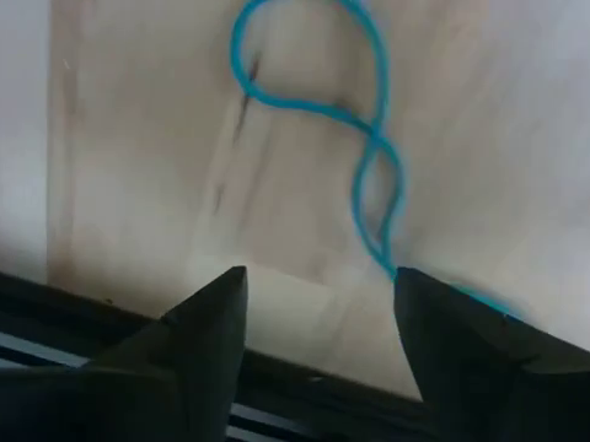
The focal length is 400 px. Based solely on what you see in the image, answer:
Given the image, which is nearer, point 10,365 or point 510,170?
point 510,170

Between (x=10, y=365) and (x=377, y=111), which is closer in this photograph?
(x=377, y=111)

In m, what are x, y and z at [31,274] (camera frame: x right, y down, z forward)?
(-0.090, 0.018, 0.134)

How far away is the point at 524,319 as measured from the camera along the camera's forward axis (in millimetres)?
123

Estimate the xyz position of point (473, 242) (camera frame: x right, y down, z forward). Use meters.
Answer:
(0.050, 0.006, 0.111)

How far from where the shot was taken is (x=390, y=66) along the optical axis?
9.0cm

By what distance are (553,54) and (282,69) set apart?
0.193 feet

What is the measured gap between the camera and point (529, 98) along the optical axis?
0.297 ft

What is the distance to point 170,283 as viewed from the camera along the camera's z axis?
0.426 feet

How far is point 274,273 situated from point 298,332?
26 millimetres

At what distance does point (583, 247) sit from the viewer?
0.109m

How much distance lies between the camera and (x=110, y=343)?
132mm

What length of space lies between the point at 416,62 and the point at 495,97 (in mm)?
20

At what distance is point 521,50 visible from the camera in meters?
0.086

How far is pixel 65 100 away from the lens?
101 mm

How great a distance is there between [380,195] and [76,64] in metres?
0.083
